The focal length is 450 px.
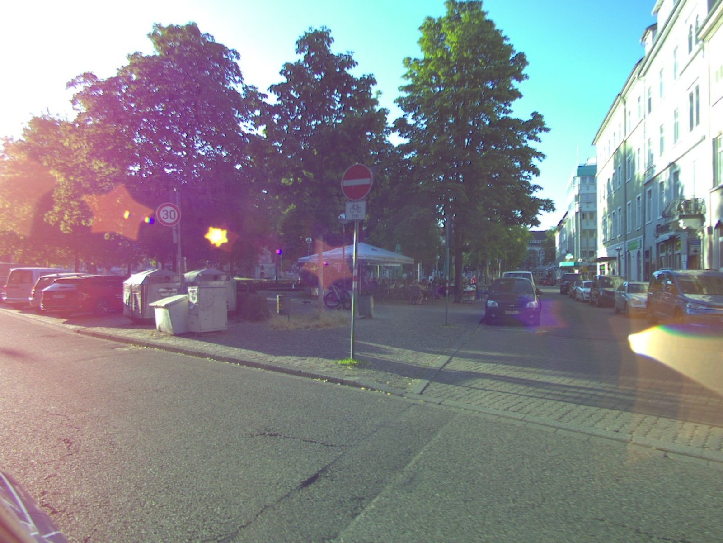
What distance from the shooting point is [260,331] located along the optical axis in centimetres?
1084

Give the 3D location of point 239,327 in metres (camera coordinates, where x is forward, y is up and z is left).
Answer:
(11.85, -1.42, 3.17)

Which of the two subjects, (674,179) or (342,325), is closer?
(342,325)

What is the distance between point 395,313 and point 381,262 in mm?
9475

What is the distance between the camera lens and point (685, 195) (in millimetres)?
24748

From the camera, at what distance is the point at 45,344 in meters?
10.3

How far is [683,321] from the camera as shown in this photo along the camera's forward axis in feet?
39.7

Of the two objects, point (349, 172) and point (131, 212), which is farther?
point (131, 212)

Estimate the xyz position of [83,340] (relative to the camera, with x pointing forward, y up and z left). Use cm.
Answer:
(1102, -163, 668)

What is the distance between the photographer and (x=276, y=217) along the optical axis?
19161 millimetres

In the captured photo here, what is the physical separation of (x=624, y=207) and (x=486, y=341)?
35.6 m

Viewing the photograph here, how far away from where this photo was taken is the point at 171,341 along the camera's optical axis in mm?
10011

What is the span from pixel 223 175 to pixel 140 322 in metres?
5.40

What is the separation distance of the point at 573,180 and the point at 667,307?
69173 millimetres

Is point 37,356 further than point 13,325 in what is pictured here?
No

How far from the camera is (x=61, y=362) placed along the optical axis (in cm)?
803

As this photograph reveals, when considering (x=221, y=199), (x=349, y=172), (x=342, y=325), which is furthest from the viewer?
(x=221, y=199)

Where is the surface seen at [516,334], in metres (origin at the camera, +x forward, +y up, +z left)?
(11.51, -1.58, -4.00)

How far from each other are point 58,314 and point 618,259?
140ft

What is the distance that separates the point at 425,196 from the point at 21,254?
95.4 feet

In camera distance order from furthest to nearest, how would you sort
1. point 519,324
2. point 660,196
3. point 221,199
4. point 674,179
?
1. point 660,196
2. point 674,179
3. point 221,199
4. point 519,324

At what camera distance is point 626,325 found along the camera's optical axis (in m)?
14.2

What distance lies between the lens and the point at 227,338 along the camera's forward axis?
10.2 meters
